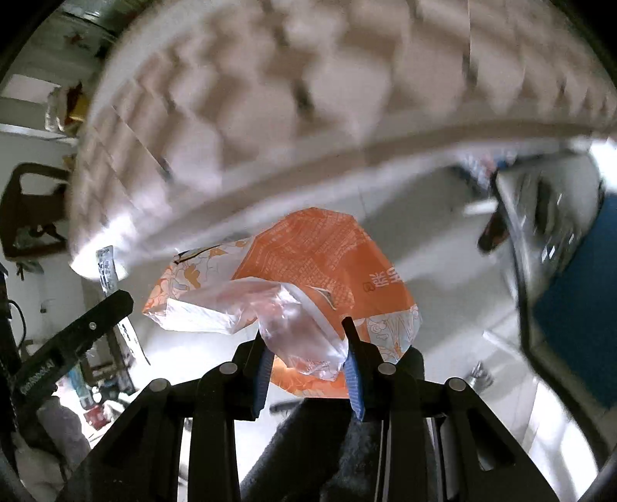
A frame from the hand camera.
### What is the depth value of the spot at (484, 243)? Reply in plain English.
The distance between the lens and the spot at (484, 243) is 67.8 centimetres.

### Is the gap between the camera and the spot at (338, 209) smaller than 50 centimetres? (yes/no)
No

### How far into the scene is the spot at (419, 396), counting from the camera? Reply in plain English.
Measured from the camera, the spot at (419, 396) is 6.7 centimetres away.

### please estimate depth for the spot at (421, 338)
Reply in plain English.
The estimated depth of the spot at (421, 338) from the camera is 77.6 centimetres.

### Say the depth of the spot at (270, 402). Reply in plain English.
From the lens, the spot at (270, 402) is about 96.0 centimetres away.

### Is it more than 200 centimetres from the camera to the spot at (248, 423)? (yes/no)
No

